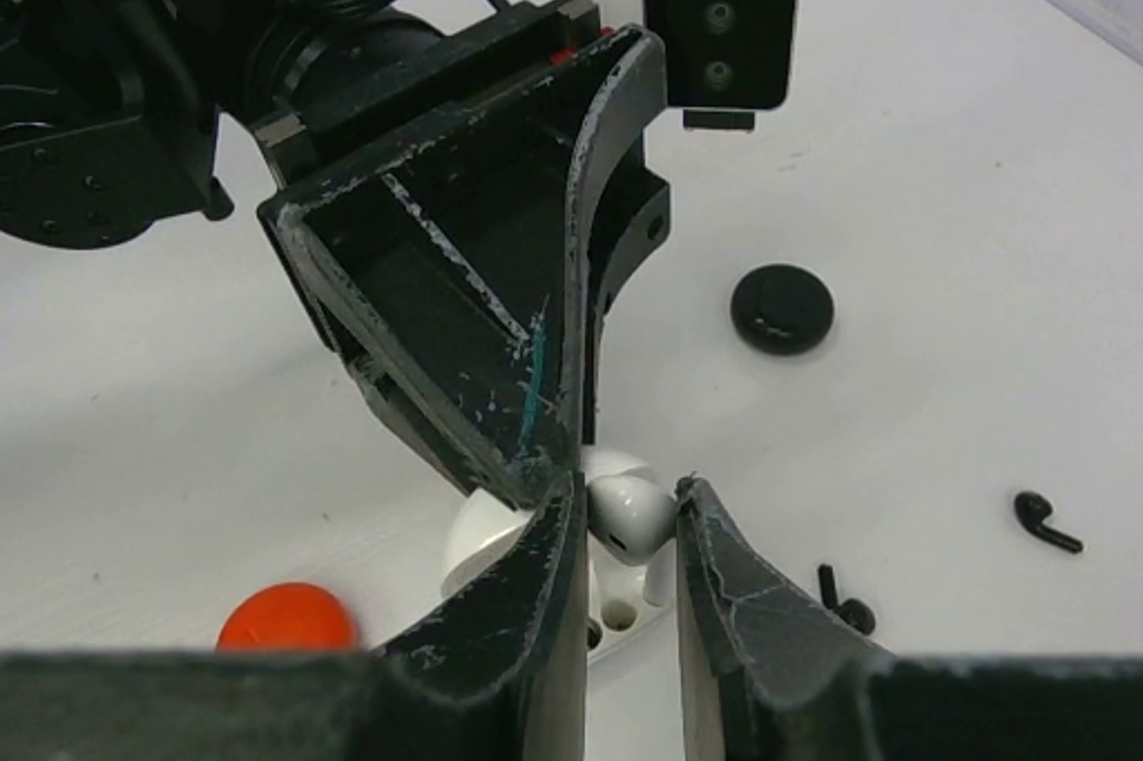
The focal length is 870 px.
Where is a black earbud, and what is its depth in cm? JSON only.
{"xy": [1032, 509], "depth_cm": 36.2}
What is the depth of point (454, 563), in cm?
15.9
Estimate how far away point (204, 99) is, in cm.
25.4
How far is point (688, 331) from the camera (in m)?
0.419
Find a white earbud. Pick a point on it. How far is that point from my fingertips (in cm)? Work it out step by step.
Where the fingertips would meet: at (636, 494), depth ~ 14.9 cm
White earbud: at (630, 509), depth ~ 14.1 cm
Ahead = object depth - fingertip depth = 14.1 - 14.9 = -0.8 cm
Right of the fingertips ~ -0.1 cm
Down from the fingertips ~ 0.2 cm
Total distance = sqrt(ahead**2 + right**2 + down**2) = sqrt((-0.8)**2 + (-0.1)**2 + 0.2**2) = 0.8 cm
